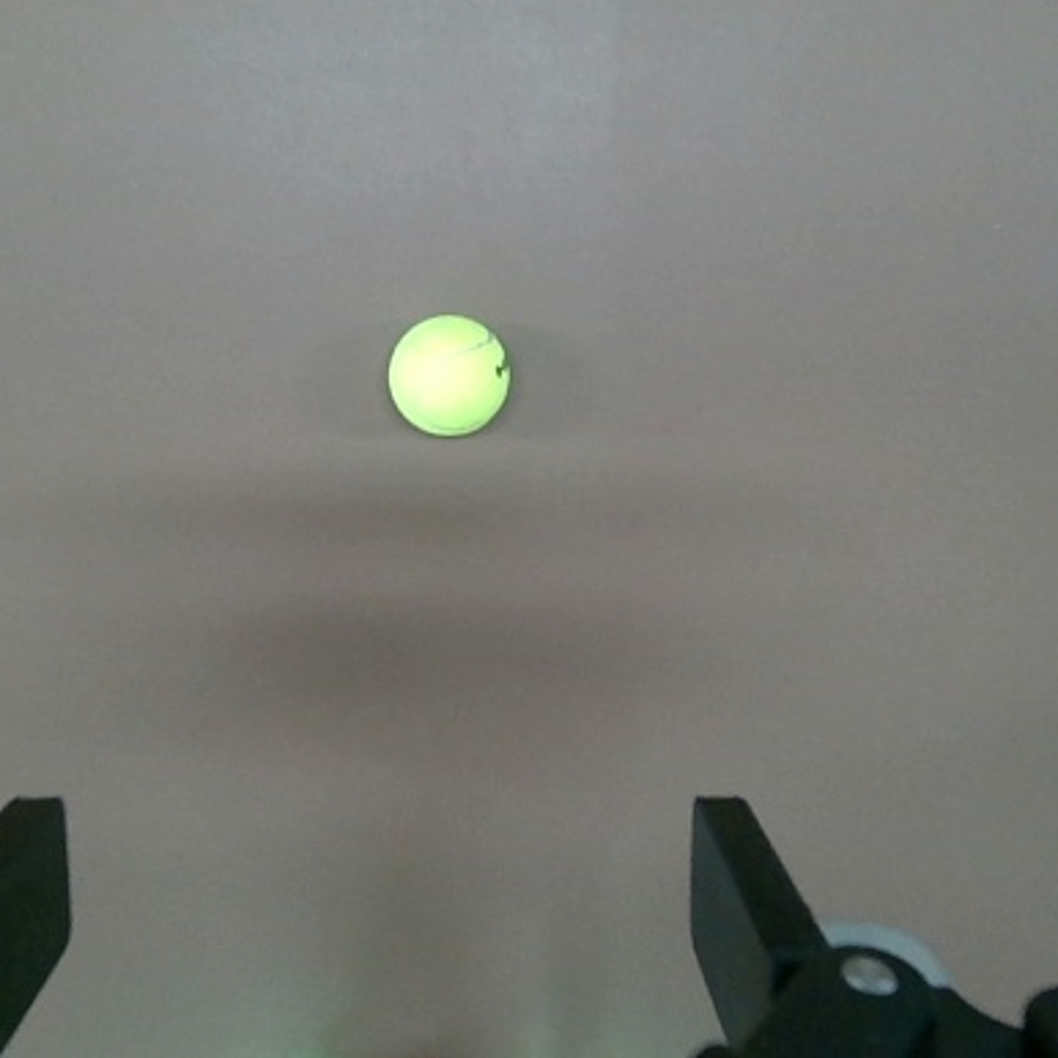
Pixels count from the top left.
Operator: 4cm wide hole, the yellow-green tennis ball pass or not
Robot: no
